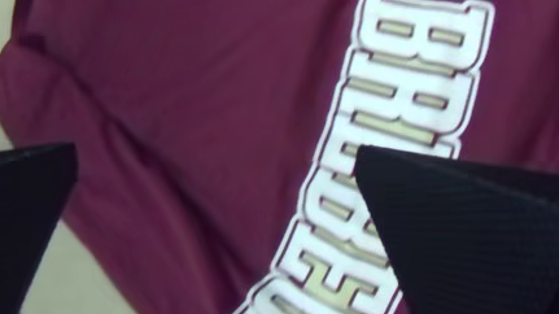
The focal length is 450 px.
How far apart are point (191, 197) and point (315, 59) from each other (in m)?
0.141

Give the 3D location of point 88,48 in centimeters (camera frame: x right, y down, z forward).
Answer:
(-18.7, -10.1, 40.0)

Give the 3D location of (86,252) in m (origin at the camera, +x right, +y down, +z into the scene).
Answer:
(-0.181, 0.101, 0.401)

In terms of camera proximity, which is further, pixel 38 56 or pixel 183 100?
pixel 38 56

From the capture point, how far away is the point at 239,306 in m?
0.302

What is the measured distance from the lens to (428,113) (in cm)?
26.0

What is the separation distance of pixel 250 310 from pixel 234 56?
18.5 cm

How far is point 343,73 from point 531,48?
12.3 centimetres

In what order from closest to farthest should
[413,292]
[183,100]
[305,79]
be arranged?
[413,292], [305,79], [183,100]

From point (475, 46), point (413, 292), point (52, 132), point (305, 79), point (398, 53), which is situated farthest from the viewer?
point (52, 132)

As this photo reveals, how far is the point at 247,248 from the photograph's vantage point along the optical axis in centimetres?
31.3

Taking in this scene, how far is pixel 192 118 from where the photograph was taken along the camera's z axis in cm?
34.0

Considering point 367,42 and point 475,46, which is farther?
point 367,42

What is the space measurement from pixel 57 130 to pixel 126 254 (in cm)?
15.1

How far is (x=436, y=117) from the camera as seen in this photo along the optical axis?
257 millimetres

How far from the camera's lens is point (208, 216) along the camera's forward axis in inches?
13.00

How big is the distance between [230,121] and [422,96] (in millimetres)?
139

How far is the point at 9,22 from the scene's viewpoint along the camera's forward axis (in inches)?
19.22

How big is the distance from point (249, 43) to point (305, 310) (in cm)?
19.3

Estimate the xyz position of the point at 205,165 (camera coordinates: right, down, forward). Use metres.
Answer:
(-0.055, 0.007, 0.333)

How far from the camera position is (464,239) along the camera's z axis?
7.4 cm

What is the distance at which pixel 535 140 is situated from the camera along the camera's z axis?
22.9 cm
